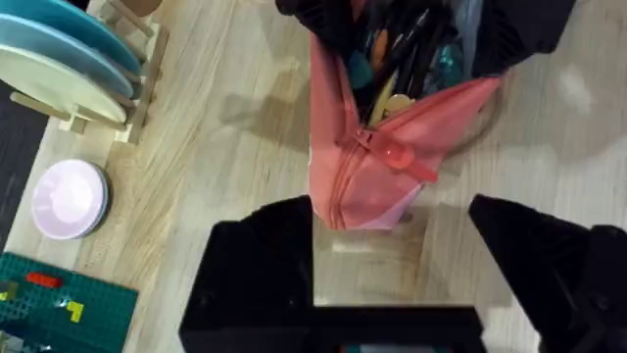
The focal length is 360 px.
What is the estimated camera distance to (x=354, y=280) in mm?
302

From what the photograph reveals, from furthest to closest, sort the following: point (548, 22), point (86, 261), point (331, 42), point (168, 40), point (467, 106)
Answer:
point (168, 40) → point (86, 261) → point (331, 42) → point (467, 106) → point (548, 22)

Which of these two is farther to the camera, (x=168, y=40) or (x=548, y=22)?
(x=168, y=40)

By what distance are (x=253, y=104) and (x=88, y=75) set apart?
0.457ft

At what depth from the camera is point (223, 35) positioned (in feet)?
1.201

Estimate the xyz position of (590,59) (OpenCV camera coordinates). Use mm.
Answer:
(233, -101, 298)

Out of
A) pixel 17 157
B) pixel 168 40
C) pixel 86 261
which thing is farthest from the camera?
pixel 17 157

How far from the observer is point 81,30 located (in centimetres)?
28.6

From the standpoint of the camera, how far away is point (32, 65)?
0.278 meters

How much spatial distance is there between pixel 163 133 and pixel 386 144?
0.236 m

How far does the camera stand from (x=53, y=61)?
264 millimetres

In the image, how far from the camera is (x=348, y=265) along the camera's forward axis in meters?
0.305

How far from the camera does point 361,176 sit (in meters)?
0.238

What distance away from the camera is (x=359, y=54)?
29.3cm

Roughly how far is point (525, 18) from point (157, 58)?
1.079 ft

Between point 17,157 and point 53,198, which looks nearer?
point 53,198

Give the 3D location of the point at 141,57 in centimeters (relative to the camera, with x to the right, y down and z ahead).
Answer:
(-16.8, -12.2, 35.4)

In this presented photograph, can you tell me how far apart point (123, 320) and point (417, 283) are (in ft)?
0.879

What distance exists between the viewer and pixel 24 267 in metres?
0.359

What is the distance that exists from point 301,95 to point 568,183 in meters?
0.237

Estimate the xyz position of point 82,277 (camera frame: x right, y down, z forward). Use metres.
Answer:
(-0.221, 0.094, 0.346)

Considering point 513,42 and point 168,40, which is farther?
point 168,40

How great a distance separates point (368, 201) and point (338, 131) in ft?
0.179
